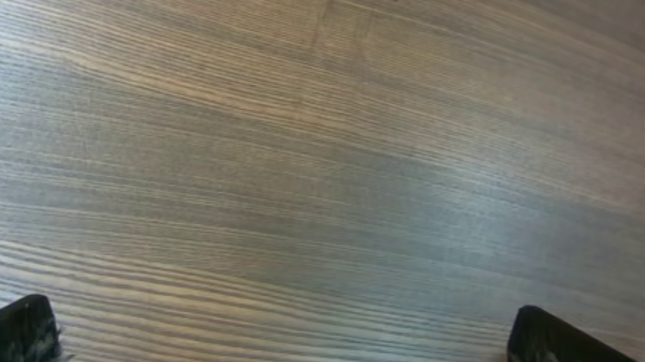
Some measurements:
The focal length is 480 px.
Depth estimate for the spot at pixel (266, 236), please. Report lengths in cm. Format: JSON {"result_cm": 36.7}
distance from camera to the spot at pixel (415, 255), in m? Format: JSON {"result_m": 0.415}
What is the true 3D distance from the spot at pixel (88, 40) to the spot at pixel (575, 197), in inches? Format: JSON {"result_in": 17.2}
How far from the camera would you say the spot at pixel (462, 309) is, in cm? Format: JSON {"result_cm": 44.1}
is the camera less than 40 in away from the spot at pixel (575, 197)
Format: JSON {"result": true}
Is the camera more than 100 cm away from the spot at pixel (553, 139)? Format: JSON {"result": false}
